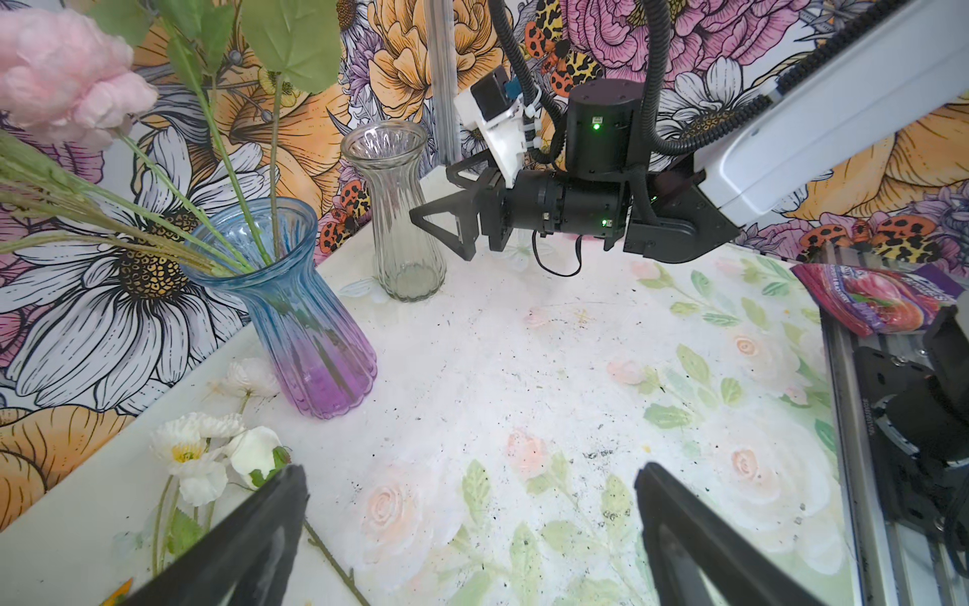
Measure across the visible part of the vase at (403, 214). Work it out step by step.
True size ≈ 23.4 cm
Edge pixels: (379, 121), (425, 297)
Size in the image = √((425 - 379)² + (297 - 121)²) = 182 px
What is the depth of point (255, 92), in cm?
43.3
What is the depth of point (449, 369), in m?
0.436
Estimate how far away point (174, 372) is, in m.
0.457
